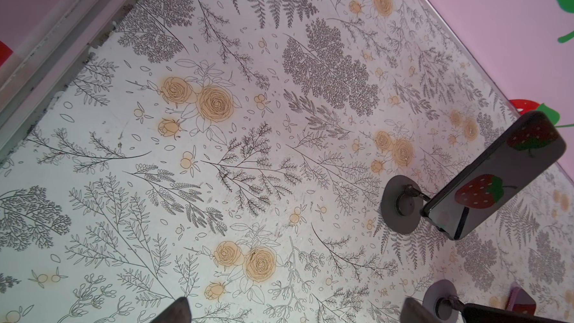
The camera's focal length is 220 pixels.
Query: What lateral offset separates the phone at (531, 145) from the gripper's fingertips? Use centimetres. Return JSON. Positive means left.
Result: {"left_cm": -24.5}
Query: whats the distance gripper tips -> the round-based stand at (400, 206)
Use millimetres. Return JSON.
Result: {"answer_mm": 270}
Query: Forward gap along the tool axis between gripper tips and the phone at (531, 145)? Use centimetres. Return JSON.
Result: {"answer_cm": 15.6}
